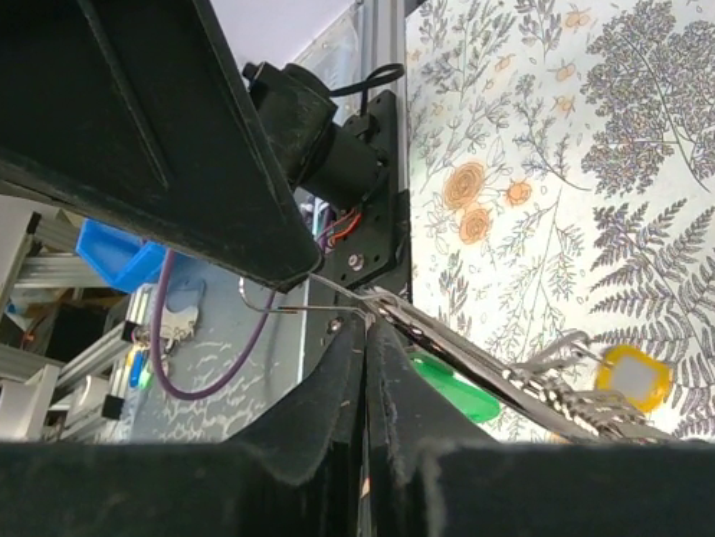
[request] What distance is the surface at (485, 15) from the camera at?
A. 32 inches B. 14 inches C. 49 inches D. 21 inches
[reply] D
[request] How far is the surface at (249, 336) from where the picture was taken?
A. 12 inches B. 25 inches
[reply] B
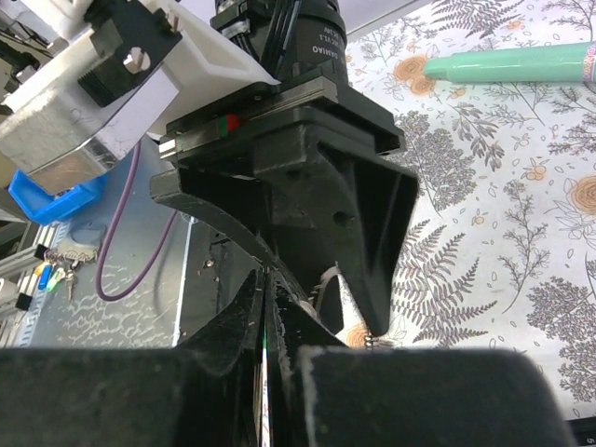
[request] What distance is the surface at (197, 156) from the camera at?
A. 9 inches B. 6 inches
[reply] B
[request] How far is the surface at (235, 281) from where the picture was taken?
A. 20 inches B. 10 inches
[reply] A
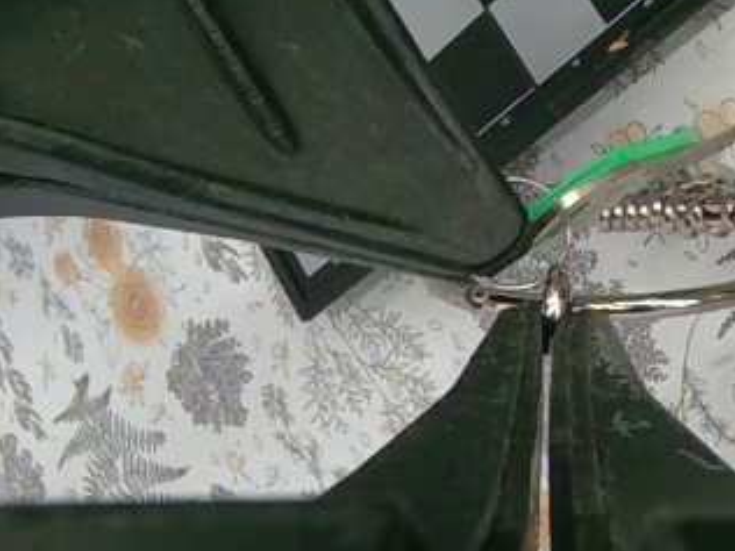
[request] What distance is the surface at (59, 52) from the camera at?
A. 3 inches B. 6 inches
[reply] B
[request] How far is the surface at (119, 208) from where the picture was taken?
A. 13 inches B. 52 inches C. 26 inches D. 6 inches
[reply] D
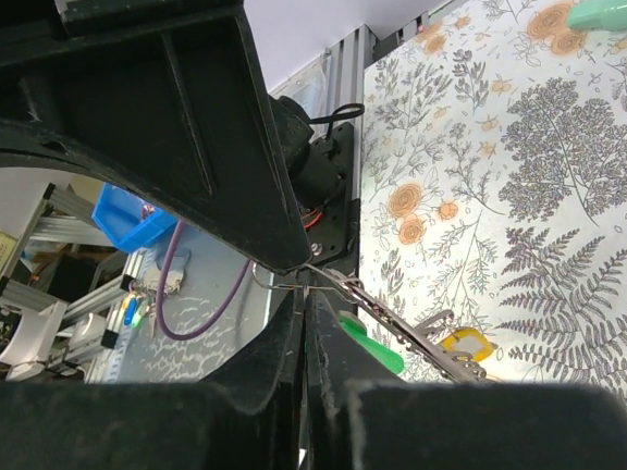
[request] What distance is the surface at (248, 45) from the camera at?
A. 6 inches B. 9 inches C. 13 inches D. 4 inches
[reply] A
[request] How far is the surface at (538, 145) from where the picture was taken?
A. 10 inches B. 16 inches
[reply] B
